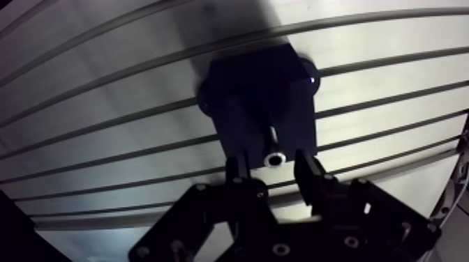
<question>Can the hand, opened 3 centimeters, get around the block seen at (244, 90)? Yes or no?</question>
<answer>No.</answer>
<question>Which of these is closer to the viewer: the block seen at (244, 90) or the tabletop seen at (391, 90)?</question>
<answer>block</answer>
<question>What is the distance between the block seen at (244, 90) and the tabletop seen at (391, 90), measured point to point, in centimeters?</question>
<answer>18.5</answer>
